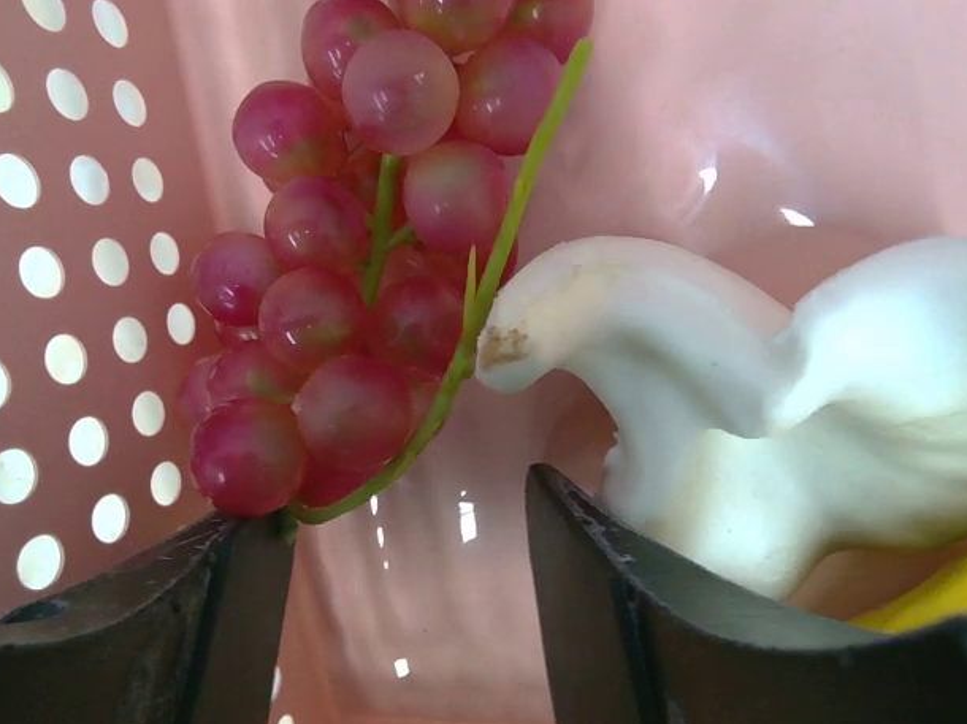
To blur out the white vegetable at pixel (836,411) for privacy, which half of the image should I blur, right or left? right
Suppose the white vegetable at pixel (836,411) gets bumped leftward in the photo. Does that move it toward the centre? yes
